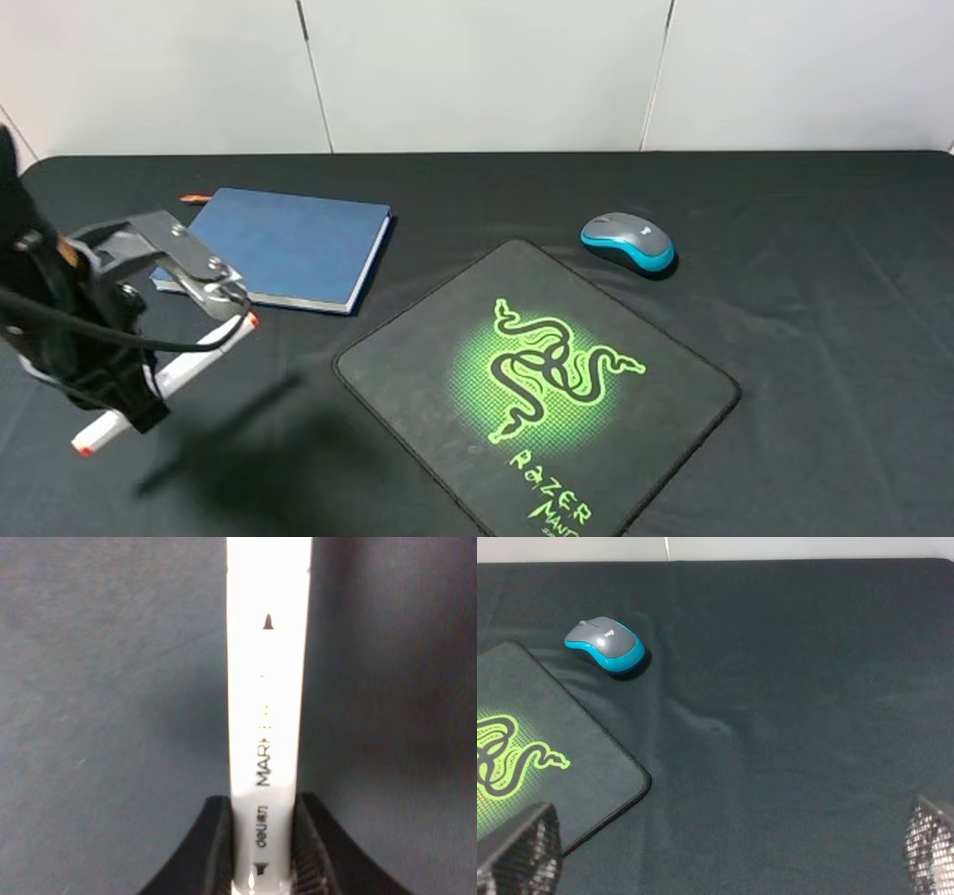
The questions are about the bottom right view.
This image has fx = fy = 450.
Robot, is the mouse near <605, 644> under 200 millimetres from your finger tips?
No
